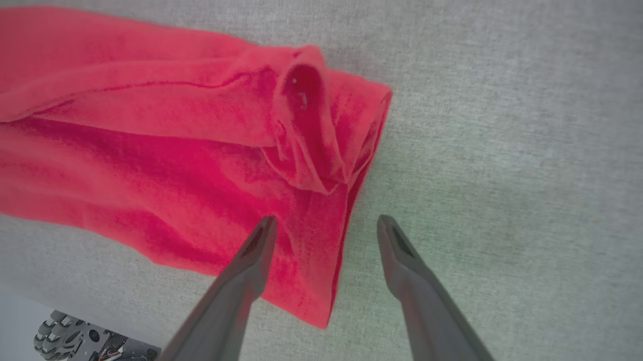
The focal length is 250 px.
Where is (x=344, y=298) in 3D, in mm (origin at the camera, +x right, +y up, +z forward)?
(13, -64, 135)

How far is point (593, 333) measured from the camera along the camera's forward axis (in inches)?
4.52

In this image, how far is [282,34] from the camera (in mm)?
120

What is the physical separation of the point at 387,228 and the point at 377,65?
0.076 m

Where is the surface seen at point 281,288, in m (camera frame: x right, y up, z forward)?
(-0.021, -0.057, 0.134)

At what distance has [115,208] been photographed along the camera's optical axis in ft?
0.471

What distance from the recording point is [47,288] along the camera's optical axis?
185 millimetres

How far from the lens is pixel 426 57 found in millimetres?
113

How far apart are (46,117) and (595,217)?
0.928 feet

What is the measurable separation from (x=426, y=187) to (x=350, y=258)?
53mm

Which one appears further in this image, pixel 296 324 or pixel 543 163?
pixel 296 324

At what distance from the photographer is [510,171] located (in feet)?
0.371

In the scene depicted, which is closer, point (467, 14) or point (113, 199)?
point (467, 14)

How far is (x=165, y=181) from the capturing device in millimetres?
133

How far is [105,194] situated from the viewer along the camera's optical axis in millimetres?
139

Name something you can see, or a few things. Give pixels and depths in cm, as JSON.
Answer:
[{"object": "garment", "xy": [166, 165], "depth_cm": 13.4}]

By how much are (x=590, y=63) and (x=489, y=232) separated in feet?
0.292
